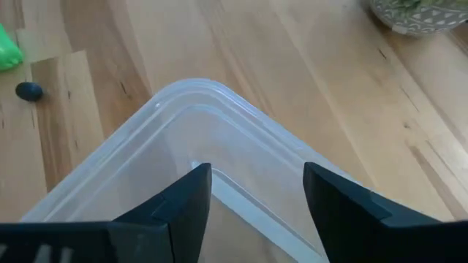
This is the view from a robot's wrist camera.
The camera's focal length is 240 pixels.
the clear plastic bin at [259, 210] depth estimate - 16.8 cm
